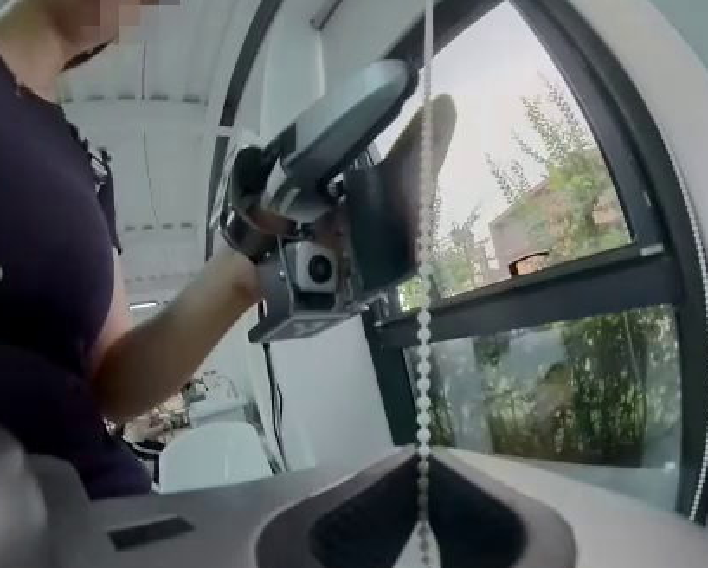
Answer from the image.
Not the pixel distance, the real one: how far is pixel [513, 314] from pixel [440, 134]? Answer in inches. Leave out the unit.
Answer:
15.9
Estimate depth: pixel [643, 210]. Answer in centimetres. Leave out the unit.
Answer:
21.9
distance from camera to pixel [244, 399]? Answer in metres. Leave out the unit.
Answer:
2.252
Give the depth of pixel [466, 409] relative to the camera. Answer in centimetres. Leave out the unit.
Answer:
77.7
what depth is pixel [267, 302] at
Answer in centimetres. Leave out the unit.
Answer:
16.0
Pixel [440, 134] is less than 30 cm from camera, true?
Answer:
Yes.
